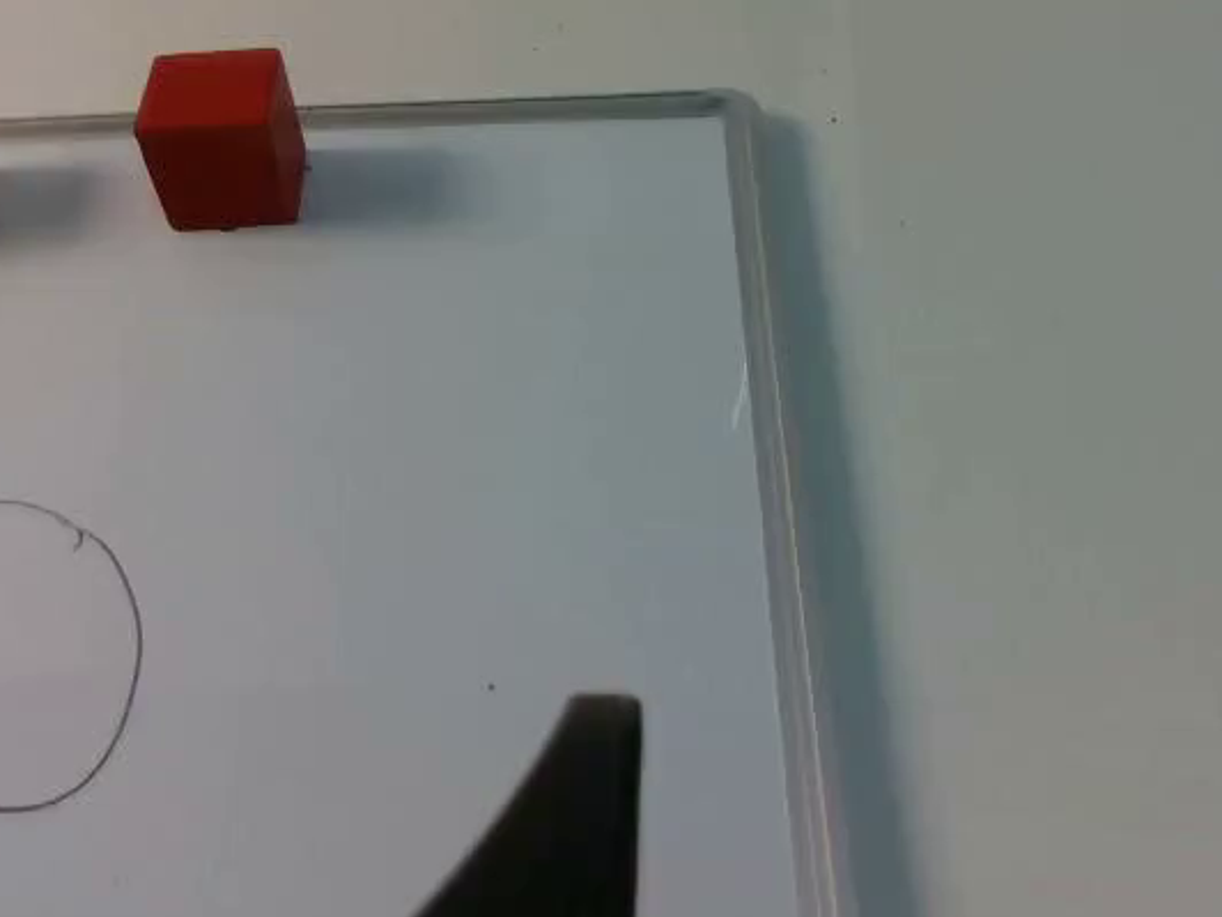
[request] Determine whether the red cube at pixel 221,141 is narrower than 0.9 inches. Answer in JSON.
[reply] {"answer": false}
